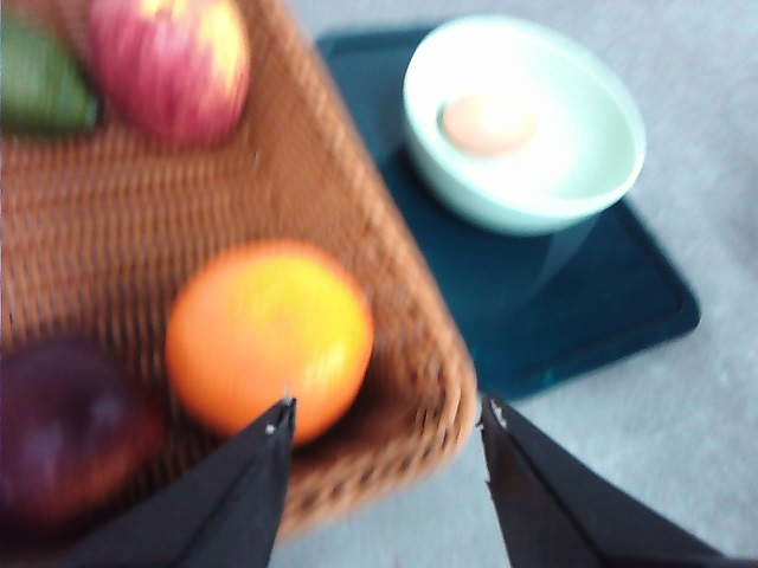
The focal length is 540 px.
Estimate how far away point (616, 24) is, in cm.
47.0
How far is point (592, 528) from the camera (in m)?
0.075
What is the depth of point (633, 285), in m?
0.333
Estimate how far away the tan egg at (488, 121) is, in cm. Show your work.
Real size ≈ 4.1 cm
Edge pixels: (488, 92), (488, 155)
Apparent size = 155 − 92 = 63 px
Distance = focal length × real size ÷ apparent size = 540 × 4.1 ÷ 63 = 35.1 cm
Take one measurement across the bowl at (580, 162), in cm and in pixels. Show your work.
Real size ≈ 13.2 cm
Edge pixels: (407, 73), (630, 185)
Apparent size = √((630 − 407)² + (185 − 73)²) = 250 px
